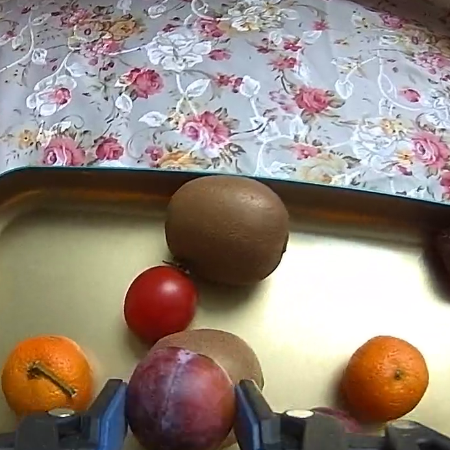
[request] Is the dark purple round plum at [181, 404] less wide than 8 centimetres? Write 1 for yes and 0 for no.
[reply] 1
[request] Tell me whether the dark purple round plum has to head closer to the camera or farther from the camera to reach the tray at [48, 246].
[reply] farther
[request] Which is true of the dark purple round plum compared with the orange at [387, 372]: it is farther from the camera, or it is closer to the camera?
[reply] closer
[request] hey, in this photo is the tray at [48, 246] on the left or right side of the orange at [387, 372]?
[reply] left
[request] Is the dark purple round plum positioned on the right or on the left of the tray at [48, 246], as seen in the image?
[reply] right
